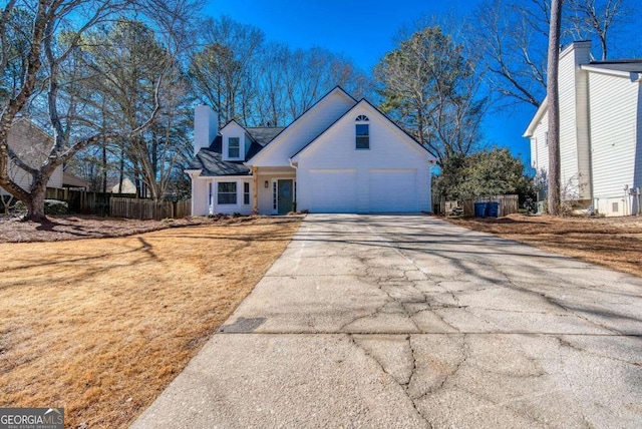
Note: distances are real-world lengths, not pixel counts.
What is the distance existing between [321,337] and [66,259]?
575 centimetres

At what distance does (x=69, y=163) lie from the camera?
23.6 metres

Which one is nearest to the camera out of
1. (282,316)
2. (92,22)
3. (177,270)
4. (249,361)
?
(249,361)

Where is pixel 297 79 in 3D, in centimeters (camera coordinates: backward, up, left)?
(-2806, 1195, 209)

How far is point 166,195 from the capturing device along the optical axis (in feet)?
91.0

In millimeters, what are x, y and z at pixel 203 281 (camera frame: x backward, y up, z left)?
(-4312, -908, 1605)

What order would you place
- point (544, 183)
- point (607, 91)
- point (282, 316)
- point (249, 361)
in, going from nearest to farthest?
point (249, 361) < point (282, 316) < point (607, 91) < point (544, 183)

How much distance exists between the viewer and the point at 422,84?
22.7 meters

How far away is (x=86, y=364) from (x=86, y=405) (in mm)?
509

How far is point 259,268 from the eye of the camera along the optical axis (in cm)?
497

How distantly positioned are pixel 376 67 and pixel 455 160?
9.74 m

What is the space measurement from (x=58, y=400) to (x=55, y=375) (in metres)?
0.31

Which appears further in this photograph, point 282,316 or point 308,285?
point 308,285

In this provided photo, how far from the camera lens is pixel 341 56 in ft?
90.5

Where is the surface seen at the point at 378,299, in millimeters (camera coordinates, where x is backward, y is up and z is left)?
(-3451, -924, -629)

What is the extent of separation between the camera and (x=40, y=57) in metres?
10.9

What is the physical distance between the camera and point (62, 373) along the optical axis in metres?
2.16

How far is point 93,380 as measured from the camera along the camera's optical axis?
2.07 m

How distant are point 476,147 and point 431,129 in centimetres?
382

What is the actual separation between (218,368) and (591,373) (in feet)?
7.99

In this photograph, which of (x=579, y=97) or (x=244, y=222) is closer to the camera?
(x=244, y=222)

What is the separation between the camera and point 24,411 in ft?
6.15

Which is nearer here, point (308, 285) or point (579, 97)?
point (308, 285)
